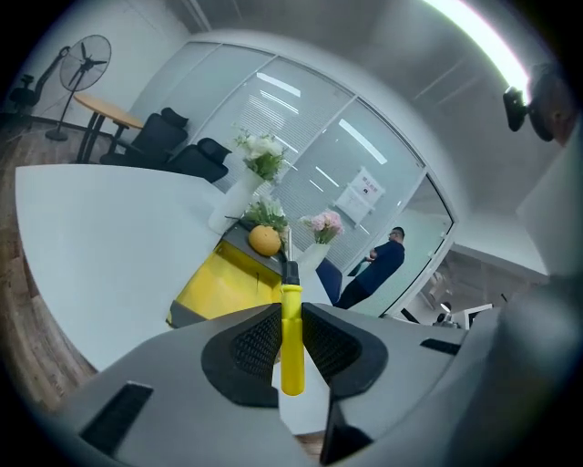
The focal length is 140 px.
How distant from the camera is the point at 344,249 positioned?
1.33 m

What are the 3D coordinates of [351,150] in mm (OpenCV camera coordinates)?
(584, -820, 1150)

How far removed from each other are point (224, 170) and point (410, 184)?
1.84m

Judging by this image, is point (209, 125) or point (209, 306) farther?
point (209, 125)

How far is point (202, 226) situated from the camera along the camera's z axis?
1.306ft

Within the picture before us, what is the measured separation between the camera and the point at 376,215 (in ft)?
4.11

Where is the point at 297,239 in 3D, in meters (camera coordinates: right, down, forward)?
(0.063, 0.039, 1.330)

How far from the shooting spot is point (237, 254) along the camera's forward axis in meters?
0.35

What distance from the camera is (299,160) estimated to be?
3.896 ft

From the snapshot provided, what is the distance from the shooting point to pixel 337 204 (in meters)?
1.25

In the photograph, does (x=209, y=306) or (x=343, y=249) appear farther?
(x=343, y=249)

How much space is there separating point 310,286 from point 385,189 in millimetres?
1270

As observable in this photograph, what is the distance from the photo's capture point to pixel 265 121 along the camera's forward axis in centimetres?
113.3

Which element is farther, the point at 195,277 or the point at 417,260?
the point at 417,260

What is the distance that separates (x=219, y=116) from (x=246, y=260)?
5.568 ft

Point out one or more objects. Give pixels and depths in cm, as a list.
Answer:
- yellow-handled screwdriver (291, 351): 9.5 cm

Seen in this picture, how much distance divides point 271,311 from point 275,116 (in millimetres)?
1624

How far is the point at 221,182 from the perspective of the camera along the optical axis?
1195 mm
